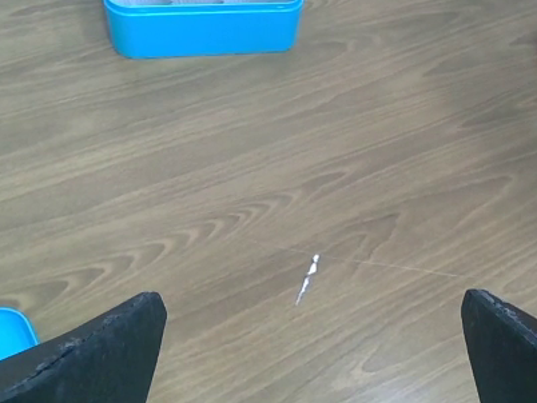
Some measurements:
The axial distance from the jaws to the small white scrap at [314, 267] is 7.2 inches.
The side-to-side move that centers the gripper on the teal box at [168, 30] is 5.3 inches to the left.
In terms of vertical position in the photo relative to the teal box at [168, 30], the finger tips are further down.
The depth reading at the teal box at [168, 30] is 18.9 inches.
